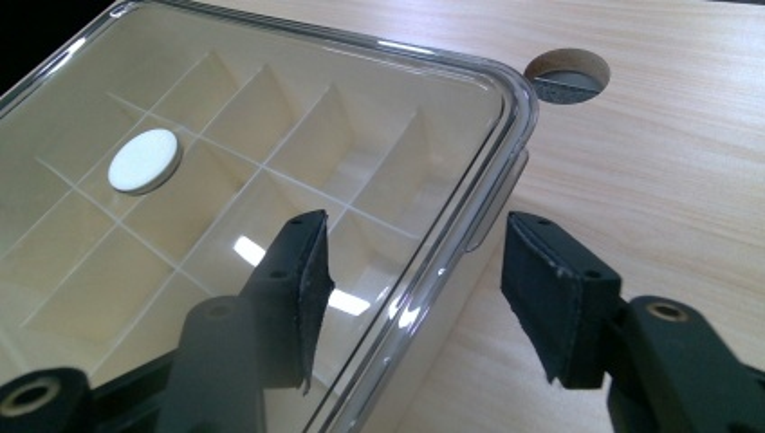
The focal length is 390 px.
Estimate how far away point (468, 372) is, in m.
0.17
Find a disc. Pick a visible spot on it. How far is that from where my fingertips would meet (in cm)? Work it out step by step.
Where the fingertips would meet: at (412, 239), depth ≈ 11.2 cm
Disc: at (143, 159), depth ≈ 17.6 cm
Forward = object depth - fingertip depth = 17.6 - 11.2 = 6.4 cm
Right of the fingertips ≈ -11.7 cm
Down from the fingertips ≈ -3.2 cm
Total distance = √(forward² + right² + down²) = √(6.4² + (-11.7)² + (-3.2)²) = 13.7 cm
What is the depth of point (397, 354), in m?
0.11
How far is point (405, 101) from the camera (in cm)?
20.0
